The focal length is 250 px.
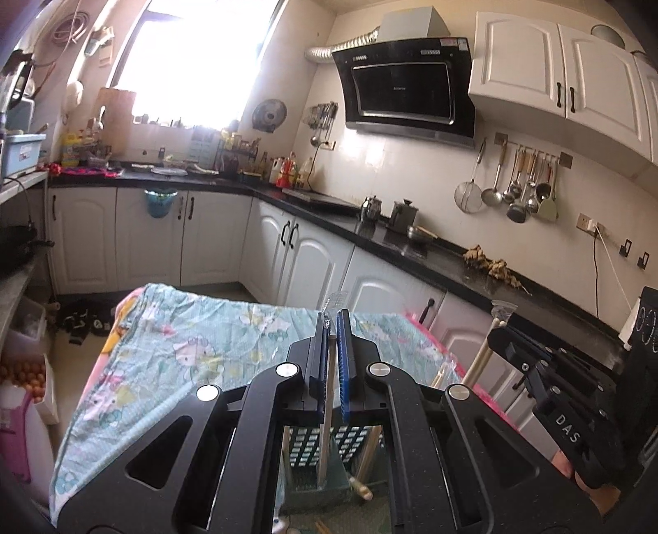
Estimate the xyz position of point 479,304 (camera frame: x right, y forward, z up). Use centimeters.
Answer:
(42.9, 62.6, -12.1)

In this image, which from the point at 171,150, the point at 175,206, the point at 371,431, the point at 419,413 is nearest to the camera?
the point at 419,413

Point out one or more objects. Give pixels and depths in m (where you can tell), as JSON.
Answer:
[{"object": "plastic-wrapped utensil", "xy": [327, 411]}, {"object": "light blue cartoon-print cloth", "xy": [184, 349], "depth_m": 0.388}, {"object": "dark green slotted utensil basket", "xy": [329, 452]}]

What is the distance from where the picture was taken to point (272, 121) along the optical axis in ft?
5.950

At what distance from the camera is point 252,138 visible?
70.07 inches

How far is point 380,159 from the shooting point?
4.877ft

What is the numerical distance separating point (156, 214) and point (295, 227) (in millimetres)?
728

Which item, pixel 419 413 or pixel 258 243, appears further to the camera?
pixel 258 243

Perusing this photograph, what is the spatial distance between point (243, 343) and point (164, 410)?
0.223 m

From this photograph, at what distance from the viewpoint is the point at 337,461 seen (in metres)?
0.200

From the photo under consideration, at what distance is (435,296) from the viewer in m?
0.738

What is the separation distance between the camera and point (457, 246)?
3.871 feet

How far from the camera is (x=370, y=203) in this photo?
1270mm

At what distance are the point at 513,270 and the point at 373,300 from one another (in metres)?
0.728

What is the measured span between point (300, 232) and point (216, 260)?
0.648m

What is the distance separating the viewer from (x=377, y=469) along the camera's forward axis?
0.200 m

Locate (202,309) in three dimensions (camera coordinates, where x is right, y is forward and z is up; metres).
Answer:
(-0.288, 0.519, -0.108)

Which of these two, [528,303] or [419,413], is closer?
[419,413]
